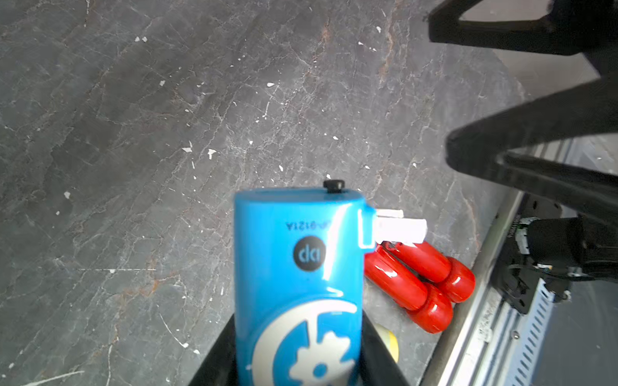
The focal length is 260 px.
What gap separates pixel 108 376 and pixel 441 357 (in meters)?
0.366

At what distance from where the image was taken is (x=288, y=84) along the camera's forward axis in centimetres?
32.7

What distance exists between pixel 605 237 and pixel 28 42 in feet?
2.143

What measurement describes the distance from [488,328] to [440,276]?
0.133m

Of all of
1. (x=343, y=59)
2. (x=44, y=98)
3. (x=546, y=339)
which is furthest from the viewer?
(x=546, y=339)

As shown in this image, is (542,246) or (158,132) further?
(542,246)

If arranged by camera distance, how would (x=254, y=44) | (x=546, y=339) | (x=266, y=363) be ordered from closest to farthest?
(x=266, y=363), (x=254, y=44), (x=546, y=339)

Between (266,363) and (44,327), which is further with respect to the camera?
(44,327)

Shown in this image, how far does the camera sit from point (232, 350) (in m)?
0.078

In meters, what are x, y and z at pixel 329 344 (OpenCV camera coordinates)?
(0.005, 0.035, 0.066)

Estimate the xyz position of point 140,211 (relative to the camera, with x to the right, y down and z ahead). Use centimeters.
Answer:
(-16.7, 1.7, 24.9)

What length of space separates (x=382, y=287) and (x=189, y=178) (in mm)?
242

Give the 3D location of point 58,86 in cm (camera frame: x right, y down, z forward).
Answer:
(-24.7, -9.8, 24.0)

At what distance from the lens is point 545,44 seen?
0.140 m

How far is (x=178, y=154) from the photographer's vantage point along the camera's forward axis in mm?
269

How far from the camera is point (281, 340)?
6.4cm

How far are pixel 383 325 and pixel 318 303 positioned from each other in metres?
0.297

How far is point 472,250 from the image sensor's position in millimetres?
388

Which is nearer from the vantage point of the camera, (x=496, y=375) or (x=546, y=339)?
(x=496, y=375)

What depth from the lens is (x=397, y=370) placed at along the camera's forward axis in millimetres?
70

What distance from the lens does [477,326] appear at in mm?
368

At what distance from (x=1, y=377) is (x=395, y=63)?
1.749 ft

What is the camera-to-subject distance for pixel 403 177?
14.41 inches
